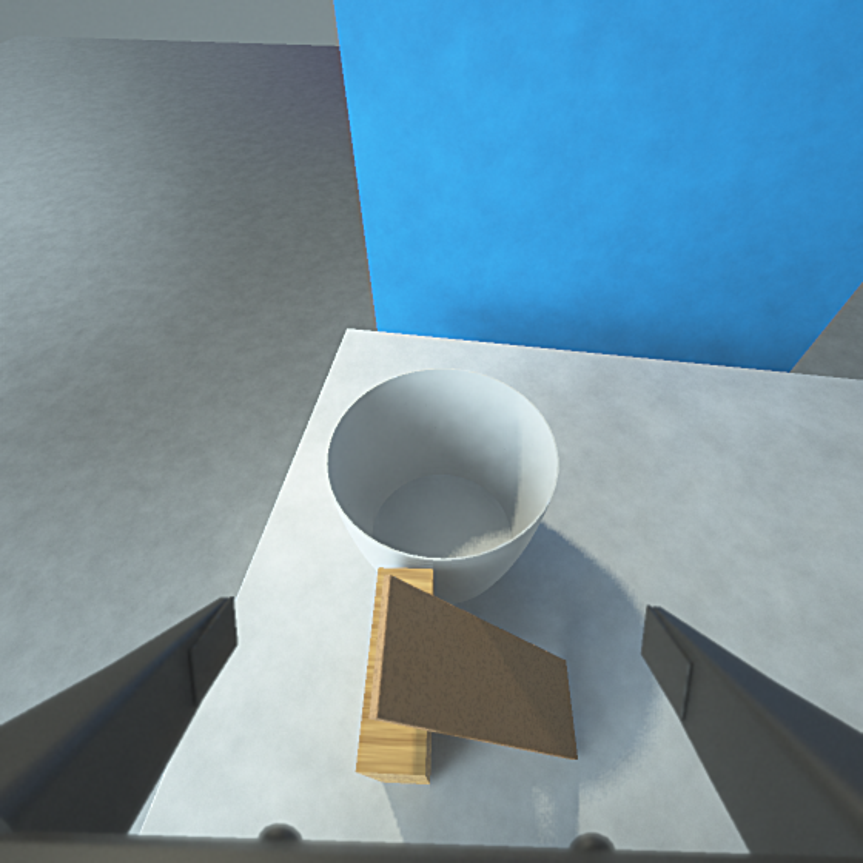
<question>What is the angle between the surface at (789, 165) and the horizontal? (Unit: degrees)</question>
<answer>90 deg</answer>
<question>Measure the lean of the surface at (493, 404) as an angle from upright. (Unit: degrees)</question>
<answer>3 deg</answer>
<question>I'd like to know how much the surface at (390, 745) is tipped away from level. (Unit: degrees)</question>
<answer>0 deg</answer>
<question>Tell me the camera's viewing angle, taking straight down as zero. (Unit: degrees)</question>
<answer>38 deg</answer>
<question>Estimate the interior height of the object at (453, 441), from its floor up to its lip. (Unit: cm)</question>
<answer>16 cm</answer>
